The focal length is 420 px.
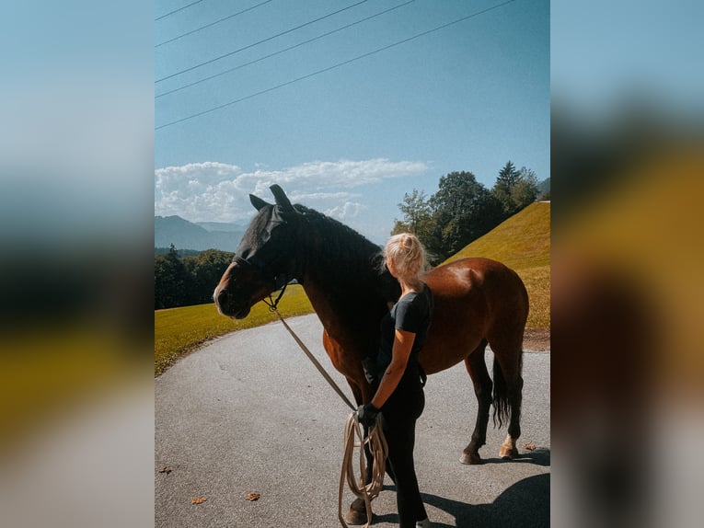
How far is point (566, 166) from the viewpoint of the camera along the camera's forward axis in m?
1.24

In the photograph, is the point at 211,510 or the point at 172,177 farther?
the point at 172,177

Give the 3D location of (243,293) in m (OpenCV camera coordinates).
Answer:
(-0.55, 0.15, 2.15)

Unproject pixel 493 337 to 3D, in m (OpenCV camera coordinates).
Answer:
(0.92, 0.47, 2.74)

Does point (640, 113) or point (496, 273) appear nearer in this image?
point (640, 113)

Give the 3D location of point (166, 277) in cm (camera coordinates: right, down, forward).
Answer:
(-146, 11, 333)

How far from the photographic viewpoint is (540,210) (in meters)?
2.70

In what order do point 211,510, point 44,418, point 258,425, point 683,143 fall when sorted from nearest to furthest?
point 683,143 → point 44,418 → point 211,510 → point 258,425

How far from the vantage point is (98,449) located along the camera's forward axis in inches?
87.3

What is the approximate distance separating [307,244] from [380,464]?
3.67ft

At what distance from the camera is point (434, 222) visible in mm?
2908

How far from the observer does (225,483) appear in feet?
8.99

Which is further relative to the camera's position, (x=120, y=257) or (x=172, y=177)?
(x=172, y=177)

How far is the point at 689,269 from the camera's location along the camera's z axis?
1046mm

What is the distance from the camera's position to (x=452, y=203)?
9.32 ft

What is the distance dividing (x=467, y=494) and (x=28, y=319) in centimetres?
257

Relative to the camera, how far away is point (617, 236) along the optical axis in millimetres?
1131

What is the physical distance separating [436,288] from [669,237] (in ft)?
4.87

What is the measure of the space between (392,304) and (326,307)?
0.35m

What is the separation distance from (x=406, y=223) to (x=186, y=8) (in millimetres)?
2284

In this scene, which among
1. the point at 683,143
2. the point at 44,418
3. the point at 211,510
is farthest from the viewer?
the point at 211,510

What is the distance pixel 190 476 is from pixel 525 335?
253 cm

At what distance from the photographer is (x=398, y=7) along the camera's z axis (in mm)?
2789
